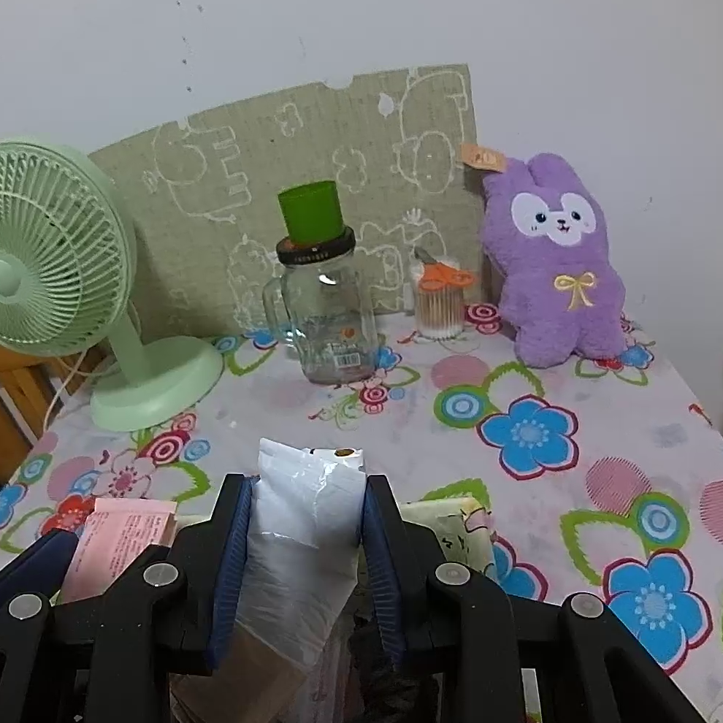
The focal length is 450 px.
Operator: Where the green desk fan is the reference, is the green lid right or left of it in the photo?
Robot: right
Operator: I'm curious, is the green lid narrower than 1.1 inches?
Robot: no
